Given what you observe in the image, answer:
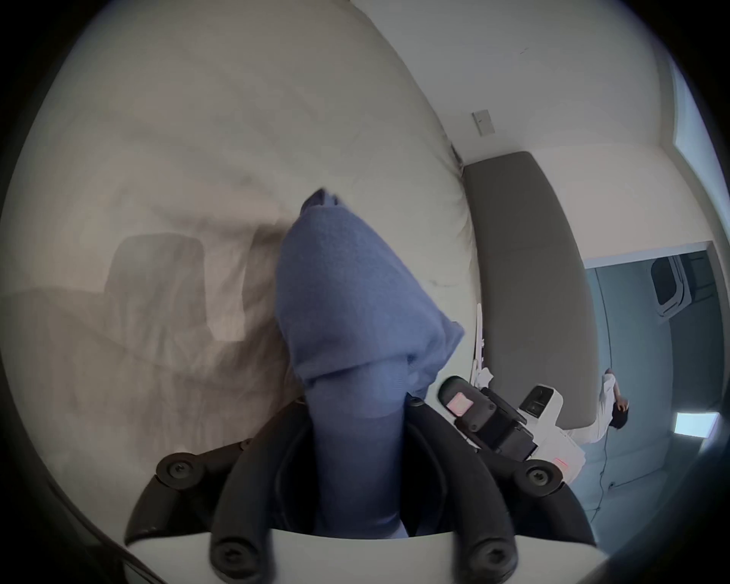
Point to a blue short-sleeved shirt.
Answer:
(348,284)

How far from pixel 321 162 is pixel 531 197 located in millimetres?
1173

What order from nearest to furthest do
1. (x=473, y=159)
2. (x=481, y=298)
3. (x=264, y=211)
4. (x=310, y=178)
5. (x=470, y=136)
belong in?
(x=264, y=211) → (x=310, y=178) → (x=481, y=298) → (x=470, y=136) → (x=473, y=159)

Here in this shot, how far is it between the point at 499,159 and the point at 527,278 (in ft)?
2.82

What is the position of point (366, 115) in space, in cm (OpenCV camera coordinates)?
(0.2, -25.6, 24.3)

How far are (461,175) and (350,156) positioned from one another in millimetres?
1086

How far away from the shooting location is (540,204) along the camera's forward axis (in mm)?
782

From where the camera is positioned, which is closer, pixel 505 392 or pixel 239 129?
pixel 239 129

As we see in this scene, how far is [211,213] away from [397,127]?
385 millimetres

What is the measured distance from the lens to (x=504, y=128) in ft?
2.81

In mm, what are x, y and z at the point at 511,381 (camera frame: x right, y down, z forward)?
(541, 328, 639)

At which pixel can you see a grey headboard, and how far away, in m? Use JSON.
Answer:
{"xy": [524, 277], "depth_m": 0.743}

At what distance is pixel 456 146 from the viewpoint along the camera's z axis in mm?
1082

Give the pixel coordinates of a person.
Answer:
(610, 408)

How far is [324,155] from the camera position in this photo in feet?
0.56

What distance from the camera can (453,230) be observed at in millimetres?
546

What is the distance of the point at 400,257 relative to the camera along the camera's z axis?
0.889 ft

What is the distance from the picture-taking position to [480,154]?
107.7 cm

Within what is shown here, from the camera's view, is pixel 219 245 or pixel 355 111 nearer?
pixel 219 245

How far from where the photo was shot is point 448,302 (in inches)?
16.36
